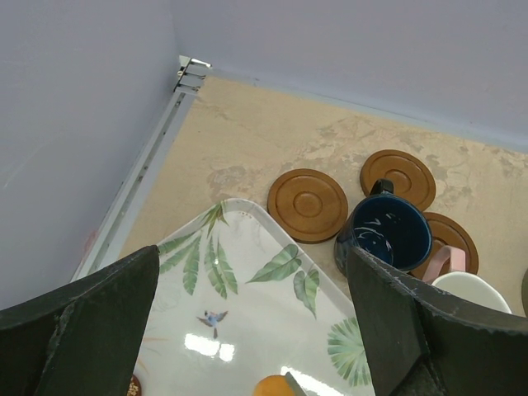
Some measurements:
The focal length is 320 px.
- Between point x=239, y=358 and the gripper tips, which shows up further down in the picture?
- point x=239, y=358
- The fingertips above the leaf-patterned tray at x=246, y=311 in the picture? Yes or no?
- yes
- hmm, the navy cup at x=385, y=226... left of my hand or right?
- right
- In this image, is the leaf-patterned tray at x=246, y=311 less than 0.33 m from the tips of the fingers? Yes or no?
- yes
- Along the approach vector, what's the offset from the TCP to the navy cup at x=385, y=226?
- approx. 6.1 in
